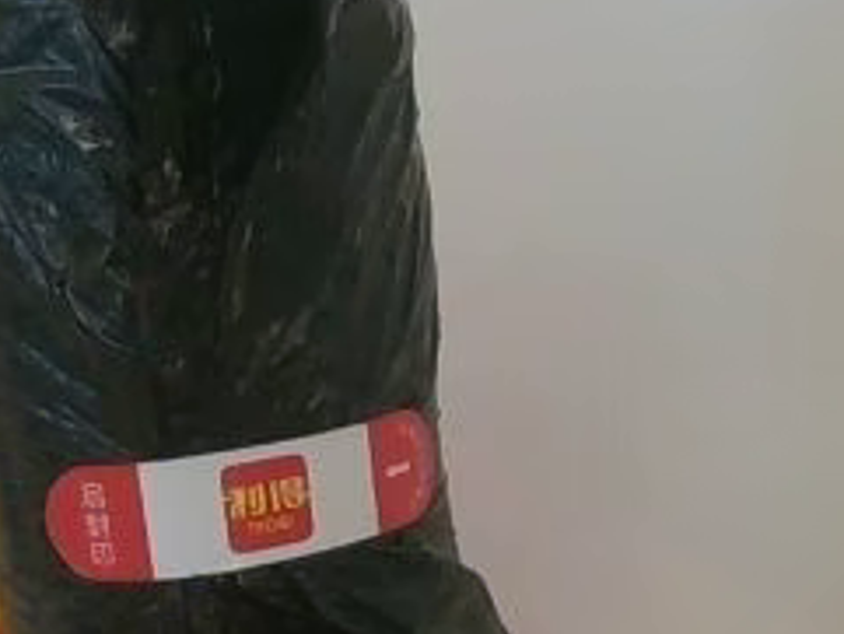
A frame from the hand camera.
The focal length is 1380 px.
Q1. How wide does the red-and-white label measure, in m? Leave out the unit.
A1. 0.010

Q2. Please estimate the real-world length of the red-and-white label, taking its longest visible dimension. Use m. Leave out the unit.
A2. 0.035

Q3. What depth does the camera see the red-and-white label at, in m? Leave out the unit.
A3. 0.115

